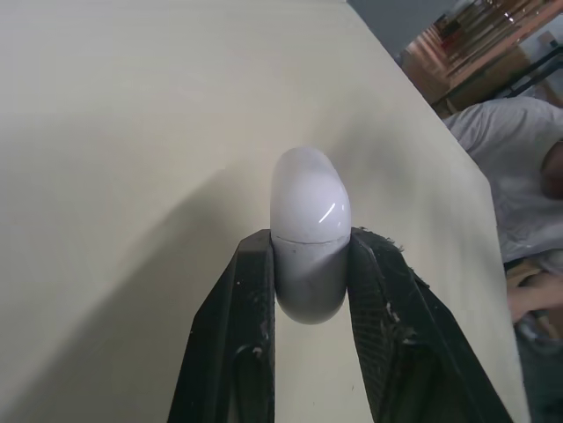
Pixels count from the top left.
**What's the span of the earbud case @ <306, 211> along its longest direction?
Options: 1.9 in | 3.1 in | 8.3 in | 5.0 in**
1.9 in

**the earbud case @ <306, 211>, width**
0.7 in

